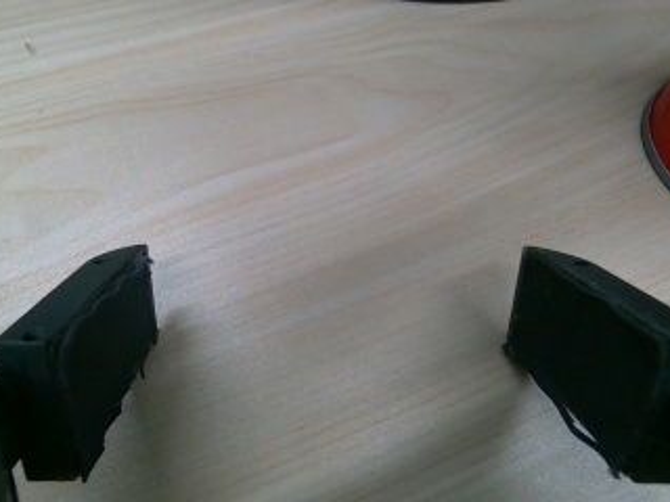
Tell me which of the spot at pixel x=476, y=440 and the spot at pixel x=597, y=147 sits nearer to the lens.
spot at pixel x=476, y=440
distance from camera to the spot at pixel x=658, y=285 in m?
0.117
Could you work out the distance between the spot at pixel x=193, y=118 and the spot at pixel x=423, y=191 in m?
0.071
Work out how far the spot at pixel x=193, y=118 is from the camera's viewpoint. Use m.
0.133
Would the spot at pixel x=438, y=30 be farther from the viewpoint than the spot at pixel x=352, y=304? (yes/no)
Yes.
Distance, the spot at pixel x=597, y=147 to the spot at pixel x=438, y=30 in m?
0.065
